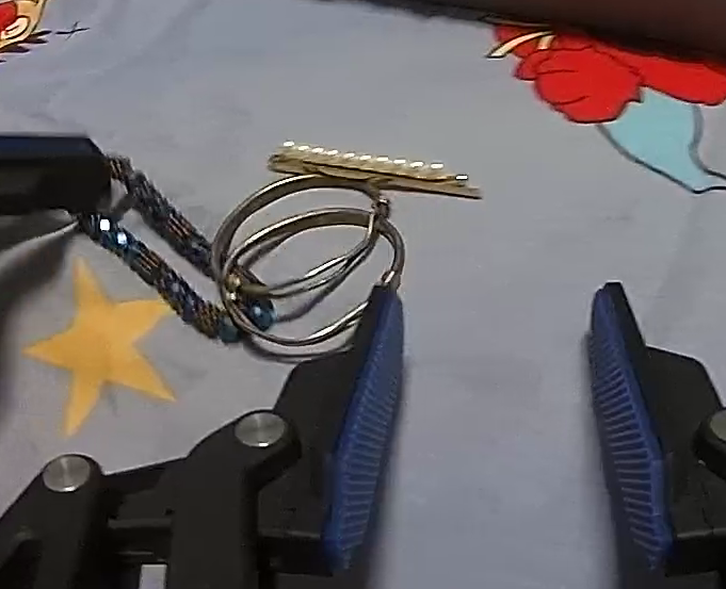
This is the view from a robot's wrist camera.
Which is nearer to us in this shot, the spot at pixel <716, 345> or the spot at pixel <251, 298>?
the spot at pixel <716, 345>
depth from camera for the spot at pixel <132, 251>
18.1 cm
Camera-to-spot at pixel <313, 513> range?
8.1 cm
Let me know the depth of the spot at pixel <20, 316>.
18.5 cm
